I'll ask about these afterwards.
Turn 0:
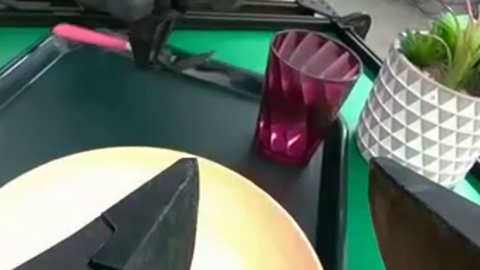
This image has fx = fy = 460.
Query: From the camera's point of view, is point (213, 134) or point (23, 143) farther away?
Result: point (213, 134)
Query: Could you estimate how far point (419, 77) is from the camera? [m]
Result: ~0.418 metres
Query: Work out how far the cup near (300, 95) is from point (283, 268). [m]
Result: ~0.151 metres
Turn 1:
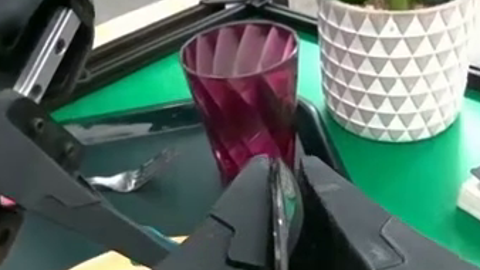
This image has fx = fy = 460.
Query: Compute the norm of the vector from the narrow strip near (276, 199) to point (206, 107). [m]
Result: ~0.259 metres
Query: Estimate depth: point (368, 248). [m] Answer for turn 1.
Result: ~0.066 metres
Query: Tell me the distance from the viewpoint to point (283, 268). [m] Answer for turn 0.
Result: ~0.338 metres
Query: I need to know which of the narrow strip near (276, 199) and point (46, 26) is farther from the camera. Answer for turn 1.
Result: point (46, 26)
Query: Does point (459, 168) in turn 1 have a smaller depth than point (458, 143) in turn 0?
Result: yes
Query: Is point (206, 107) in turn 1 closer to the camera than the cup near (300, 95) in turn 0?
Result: yes
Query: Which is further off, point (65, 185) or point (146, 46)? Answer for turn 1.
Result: point (146, 46)
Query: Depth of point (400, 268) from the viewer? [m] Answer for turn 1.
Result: ~0.061 metres
